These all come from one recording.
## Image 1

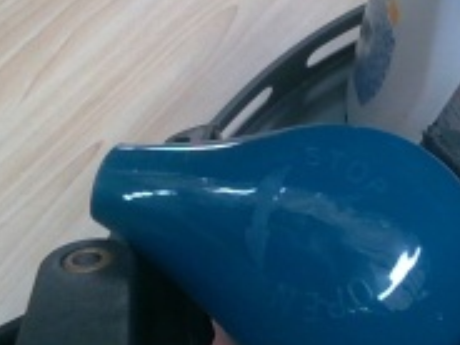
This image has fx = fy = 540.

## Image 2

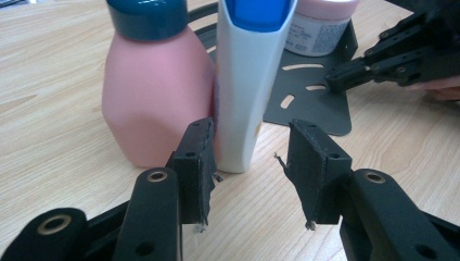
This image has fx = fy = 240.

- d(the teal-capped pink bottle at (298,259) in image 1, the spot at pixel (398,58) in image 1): 0.113 m
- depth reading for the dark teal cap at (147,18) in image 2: 0.110 m
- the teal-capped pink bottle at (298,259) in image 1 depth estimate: 0.073 m
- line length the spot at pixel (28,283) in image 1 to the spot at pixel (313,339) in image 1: 0.199 m
